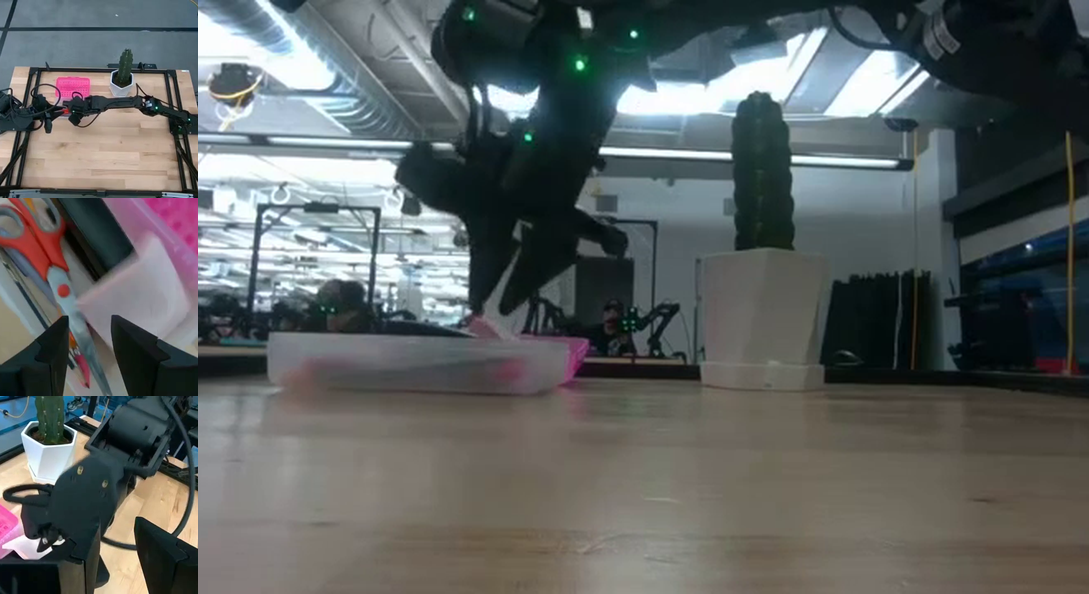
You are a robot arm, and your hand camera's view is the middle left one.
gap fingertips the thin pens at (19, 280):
9 cm.
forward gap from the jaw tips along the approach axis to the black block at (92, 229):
4 cm.
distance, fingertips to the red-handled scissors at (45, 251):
7 cm.
